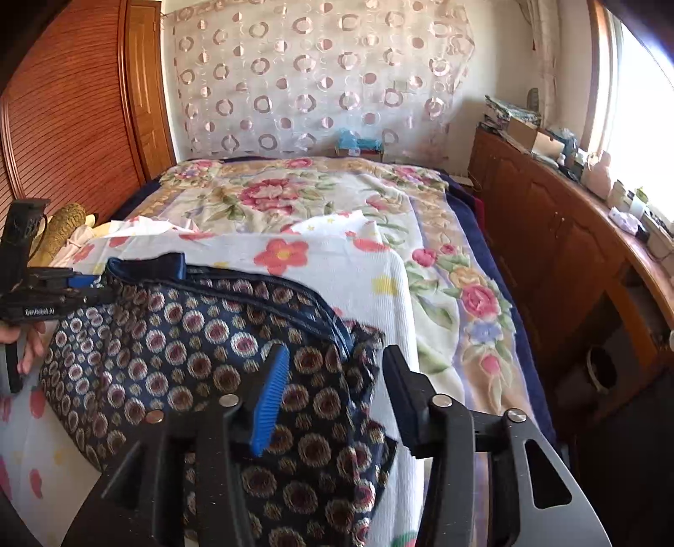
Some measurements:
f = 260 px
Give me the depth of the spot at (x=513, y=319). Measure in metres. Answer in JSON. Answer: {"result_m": 0.556}
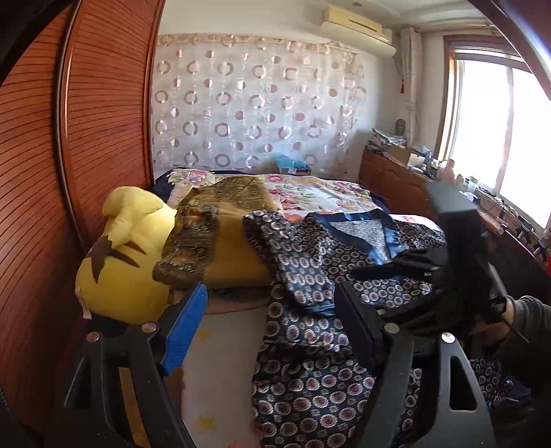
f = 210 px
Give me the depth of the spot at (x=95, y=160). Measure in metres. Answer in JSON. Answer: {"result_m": 0.544}
